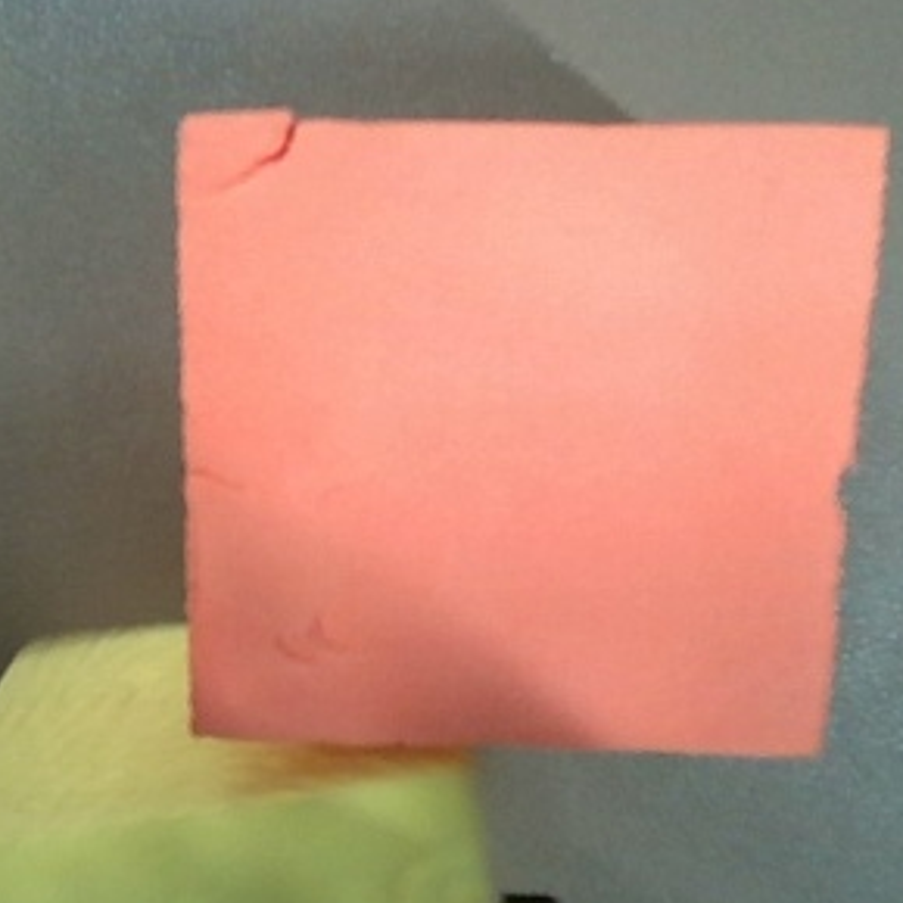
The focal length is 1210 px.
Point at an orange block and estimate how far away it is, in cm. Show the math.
Pixel: (521, 381)
Edge pixels: (184, 426), (850, 442)
Size in pixels = √((850 - 184)² + (442 - 426)²) = 666 px
Actual size ≈ 6.1 cm
Distance from the camera = focal length · actual size / size in pixels = 1210 · 6.1 / 666 = 11.1 cm
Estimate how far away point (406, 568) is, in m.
0.113
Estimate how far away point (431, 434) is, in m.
0.110
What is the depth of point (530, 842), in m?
0.186
